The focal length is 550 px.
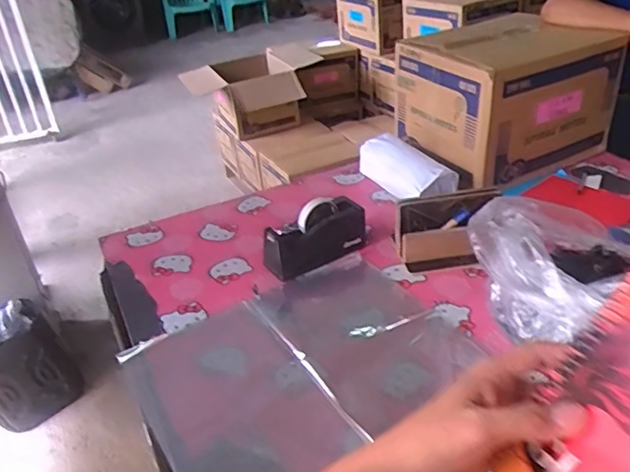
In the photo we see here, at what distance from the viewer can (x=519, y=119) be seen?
4.111 ft

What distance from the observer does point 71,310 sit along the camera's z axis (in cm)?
258.4

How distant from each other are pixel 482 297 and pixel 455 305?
52mm

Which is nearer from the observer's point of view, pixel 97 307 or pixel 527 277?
pixel 527 277

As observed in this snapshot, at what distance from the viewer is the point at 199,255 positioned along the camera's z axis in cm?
120.2

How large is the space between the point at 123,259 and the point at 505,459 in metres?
1.041

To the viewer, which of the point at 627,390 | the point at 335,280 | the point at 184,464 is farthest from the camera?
the point at 335,280

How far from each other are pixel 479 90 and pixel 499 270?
48.2cm

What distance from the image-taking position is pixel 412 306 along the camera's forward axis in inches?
40.33

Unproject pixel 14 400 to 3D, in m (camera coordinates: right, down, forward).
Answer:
(-1.053, 0.576, 1.940)

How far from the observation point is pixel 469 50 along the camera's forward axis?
1341 millimetres

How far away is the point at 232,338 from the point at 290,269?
19.8 cm

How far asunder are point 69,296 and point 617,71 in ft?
7.691

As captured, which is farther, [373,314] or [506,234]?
[373,314]

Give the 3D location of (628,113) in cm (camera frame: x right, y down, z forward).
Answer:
(100.8, -39.3, 177.7)

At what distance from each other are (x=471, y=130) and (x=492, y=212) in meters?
0.448

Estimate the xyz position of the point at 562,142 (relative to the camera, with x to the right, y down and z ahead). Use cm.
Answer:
(60.8, -23.0, 136.0)

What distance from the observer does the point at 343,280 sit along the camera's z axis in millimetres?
1114

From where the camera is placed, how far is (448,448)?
1.096 feet

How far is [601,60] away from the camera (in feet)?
4.291

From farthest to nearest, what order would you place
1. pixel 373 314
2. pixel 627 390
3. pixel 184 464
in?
pixel 373 314
pixel 184 464
pixel 627 390

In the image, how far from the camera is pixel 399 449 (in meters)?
0.353
